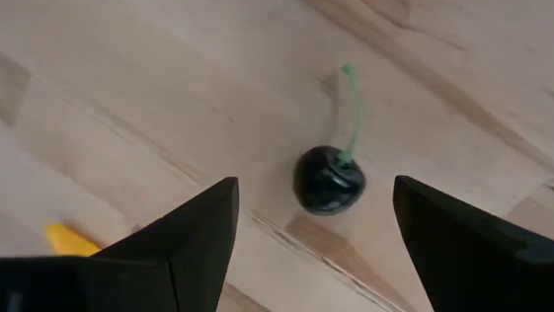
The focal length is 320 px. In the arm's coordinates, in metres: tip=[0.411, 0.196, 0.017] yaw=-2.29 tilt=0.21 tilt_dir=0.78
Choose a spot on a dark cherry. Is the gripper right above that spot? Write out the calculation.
Dark cherry: pixel (330, 179)
Spot straight below the gripper: (322, 183)
Offset right in the image ≈ 0.003 m
Offset up in the image ≈ 0.001 m
Image right, in the arm's axes = (cos(yaw), sin(yaw)) = (cos(-2.29), sin(-2.29)) = (-0.659, -0.752)
Image up, in the arm's axes = (-sin(yaw), cos(yaw)) = (0.752, -0.659)
Move = offset right × image right + offset up × image up = 0.003 × (-0.659, -0.752) + 0.001 × (0.752, -0.659) = (-0.001, -0.003) m
Goal = tip + move = (0.411, 0.196) + (-0.001, -0.003) = (0.410, 0.193) m
Distance to move = √((-0.001)² + (-0.003)²) = 0.003 m
Lined up (within 0.02 m)? 0.003 < 0.02, so yes
